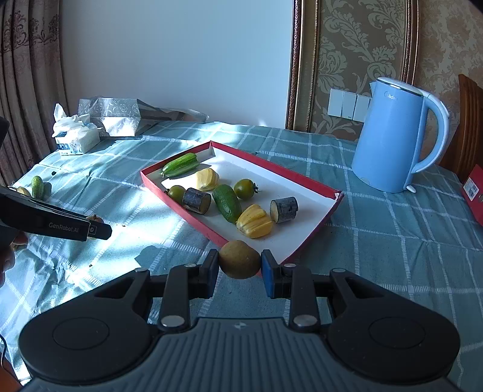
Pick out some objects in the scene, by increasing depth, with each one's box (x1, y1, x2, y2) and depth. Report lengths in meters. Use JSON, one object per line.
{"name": "yellow fruit piece", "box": [236, 204, 273, 238], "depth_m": 0.310}
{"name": "dark purple cylindrical vegetable", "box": [270, 197, 298, 223], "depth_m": 0.317}
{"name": "dark purple cylindrical vegetable", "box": [182, 188, 211, 215], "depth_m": 0.337}
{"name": "green cucumber", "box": [212, 184, 242, 224], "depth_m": 0.339}
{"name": "green tomato", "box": [167, 185, 186, 205], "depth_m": 0.353}
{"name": "green tomato", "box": [233, 179, 258, 201], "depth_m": 0.367}
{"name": "red and white tray", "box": [141, 141, 344, 263], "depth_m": 0.373}
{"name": "blue electric kettle", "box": [352, 77, 449, 193], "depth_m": 0.388}
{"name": "yellow fruit piece", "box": [195, 168, 219, 191], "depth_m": 0.390}
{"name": "green cucumber", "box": [161, 153, 199, 178], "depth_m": 0.442}
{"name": "tissue pack", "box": [52, 103, 100, 156], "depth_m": 0.518}
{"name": "silver patterned bag", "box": [78, 97, 209, 137], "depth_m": 0.604}

